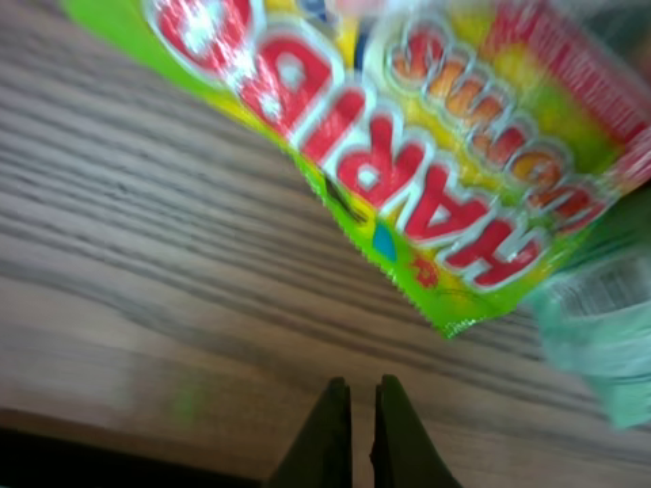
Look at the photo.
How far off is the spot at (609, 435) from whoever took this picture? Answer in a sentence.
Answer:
The spot at (609, 435) appears at a camera distance of 19.3 centimetres.
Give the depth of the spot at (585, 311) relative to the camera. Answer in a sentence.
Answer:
The camera is separated from the spot at (585, 311) by 12.6 centimetres.
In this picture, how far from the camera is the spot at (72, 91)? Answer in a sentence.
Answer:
The spot at (72, 91) lies at roughly 13.8 centimetres from the camera.
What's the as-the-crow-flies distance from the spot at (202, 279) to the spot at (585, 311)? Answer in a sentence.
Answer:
Between the spot at (202, 279) and the spot at (585, 311), the distance is 13.3 centimetres.
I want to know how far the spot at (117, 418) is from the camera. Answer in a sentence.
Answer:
From where the picture was taken, the spot at (117, 418) is about 22.8 centimetres away.
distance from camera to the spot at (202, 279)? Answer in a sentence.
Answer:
The spot at (202, 279) has a depth from the camera of 17.2 centimetres.
